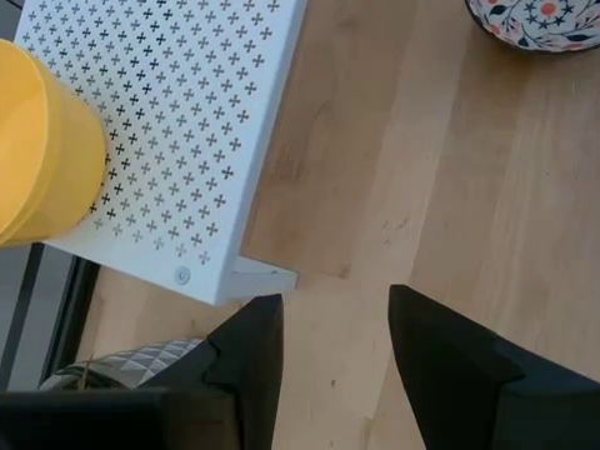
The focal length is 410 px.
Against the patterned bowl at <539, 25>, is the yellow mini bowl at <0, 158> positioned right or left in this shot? Left.
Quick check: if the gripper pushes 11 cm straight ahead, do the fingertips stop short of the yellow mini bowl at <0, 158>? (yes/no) Yes.
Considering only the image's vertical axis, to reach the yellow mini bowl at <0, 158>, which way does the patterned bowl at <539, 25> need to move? Down.
